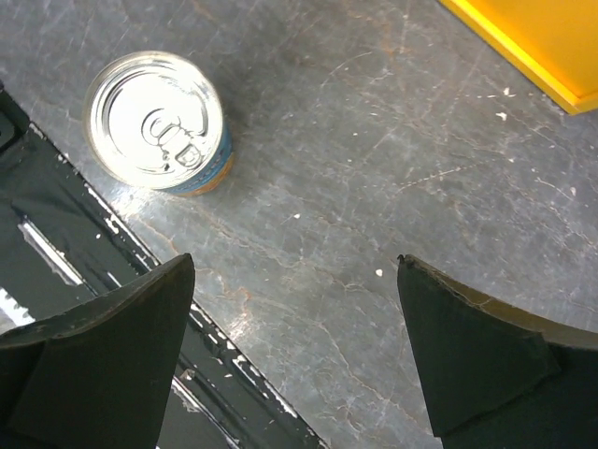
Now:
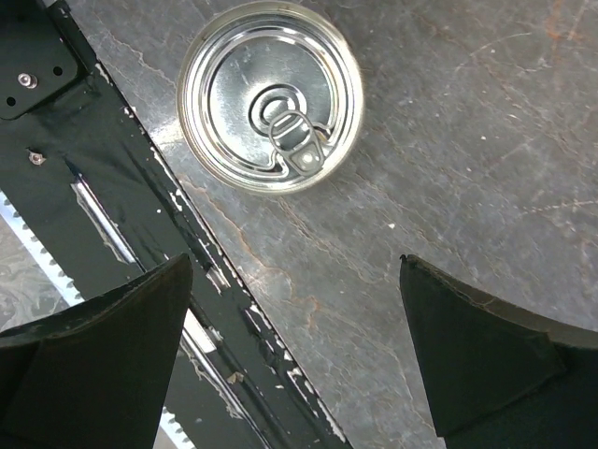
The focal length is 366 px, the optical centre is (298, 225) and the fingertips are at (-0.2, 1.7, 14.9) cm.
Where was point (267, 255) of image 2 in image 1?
[197, 259]
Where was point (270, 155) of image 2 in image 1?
[161, 159]
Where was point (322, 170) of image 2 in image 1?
[201, 165]
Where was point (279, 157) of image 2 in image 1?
[168, 159]
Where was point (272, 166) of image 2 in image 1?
[164, 167]
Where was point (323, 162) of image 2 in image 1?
[200, 158]
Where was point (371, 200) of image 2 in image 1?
[275, 198]
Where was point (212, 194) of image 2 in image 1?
[142, 214]
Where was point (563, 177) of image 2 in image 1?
[426, 154]
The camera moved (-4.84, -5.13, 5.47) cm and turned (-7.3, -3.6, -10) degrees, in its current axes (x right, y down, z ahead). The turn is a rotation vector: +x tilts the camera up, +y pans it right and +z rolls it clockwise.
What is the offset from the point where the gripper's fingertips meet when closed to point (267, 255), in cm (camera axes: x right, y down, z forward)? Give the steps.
Match in image 1: (197, 259)
Lens distortion: small
Corrected for the turn = (197, 259) rotated by (7.3, 3.6, 10) degrees = (221, 197)
Disparity in y = 197 − 255 = -58 px
Pixels from centre = 197 − 225 = -28 px
Depth = (focal length × move down − pixels from centre × move ahead) / disparity = (366 × (-5.13) − (-28) × 5.47) / (-58) = (-1877.58 − (-153.16)) / (-58) = -1724.42 / (-58) = 29.7 cm
Right of the camera = (x − centre x) × depth / focal length = (267 − 298) × 29.7 / 366 = -2.5 cm
Down from the camera = (y − centre y) × depth / focal length = (255 − 225) × 29.7 / 366 = 2.4 cm
Offset = (right, down, depth) − fingertips = (-2.5, 2.4, 29.7) − (-0.2, 1.7, 14.9) = (-2.3, 0.7, 14.8) cm
Between the fingers? no
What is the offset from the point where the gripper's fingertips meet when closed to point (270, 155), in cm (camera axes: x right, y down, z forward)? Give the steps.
Match in image 1: (161, 159)
Lens distortion: small
Corrected for the turn = (161, 159) rotated by (7.3, 3.6, 10) degrees = (200, 90)
Disparity in x = 200 − 270 = -70 px
Pixels from centre = 200 − 298 = -98 px
Depth = (focal length × move right − pixels from centre × move ahead) / disparity = (366 × (-4.84) − (-98) × 5.47) / (-70) = (-1771.44 − (-536.06)) / (-70) = -1235.38 / (-70) = 17.6 cm
Right of the camera = (x − centre x) × depth / focal length = (270 − 298) × 17.6 / 366 = -1.3 cm
Down from the camera = (y − centre y) × depth / focal length = (155 − 225) × 17.6 / 366 = -3.4 cm
Offset = (right, down, depth) − fingertips = (-1.3, -3.4, 17.6) − (-0.2, 1.7, 14.9) = (-1.1, -5.1, 2.7) cm
Between the fingers? no
